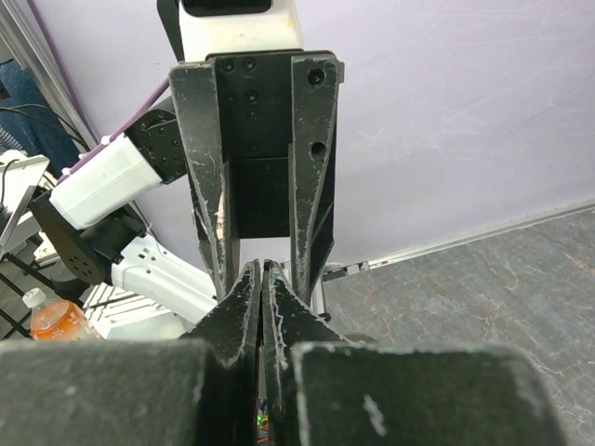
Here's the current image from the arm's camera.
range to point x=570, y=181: 74cm
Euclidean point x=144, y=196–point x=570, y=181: 76cm
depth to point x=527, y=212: 76cm
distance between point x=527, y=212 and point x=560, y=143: 13cm
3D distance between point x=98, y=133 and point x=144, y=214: 17cm
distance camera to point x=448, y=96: 65cm
